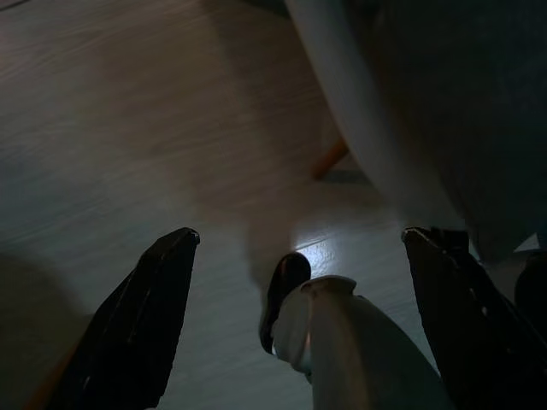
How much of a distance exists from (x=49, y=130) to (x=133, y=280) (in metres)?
0.649

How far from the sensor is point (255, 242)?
61.7cm

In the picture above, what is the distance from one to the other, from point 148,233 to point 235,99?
0.280 meters

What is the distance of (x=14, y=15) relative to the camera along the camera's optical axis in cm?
56.8

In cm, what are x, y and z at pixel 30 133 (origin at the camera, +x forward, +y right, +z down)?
(59.6, -42.4, -12.2)

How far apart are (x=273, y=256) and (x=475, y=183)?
0.486 m

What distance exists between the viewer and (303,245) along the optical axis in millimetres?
621

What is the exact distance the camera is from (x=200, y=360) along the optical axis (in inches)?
24.81

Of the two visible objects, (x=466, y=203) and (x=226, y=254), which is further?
(x=226, y=254)

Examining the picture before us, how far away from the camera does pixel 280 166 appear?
23.89 inches

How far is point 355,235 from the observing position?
615 millimetres

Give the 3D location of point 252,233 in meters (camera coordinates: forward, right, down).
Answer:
(0.616, -0.042, 0.052)

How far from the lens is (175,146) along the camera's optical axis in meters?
0.602

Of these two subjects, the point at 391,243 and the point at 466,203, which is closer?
the point at 466,203

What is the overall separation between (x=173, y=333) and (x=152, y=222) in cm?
55.9

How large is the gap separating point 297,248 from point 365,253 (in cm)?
11.9

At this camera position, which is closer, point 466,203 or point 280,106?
point 466,203

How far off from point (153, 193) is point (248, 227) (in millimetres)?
176

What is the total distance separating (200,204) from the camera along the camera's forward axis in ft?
2.008

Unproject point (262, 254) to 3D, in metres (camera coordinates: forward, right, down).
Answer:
(0.619, -0.024, 0.090)

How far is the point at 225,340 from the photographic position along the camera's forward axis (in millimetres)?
630
